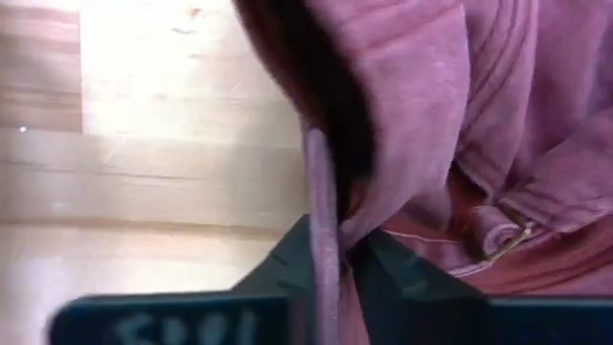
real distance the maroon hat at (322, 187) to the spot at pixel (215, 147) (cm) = 4.1
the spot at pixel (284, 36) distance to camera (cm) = 9.3
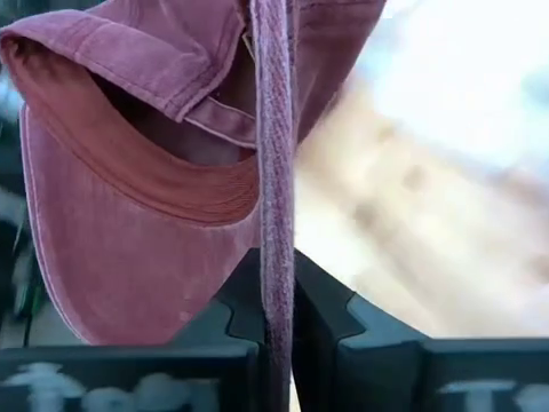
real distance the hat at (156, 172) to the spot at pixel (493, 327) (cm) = 28.9
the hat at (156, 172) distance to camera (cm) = 14.5
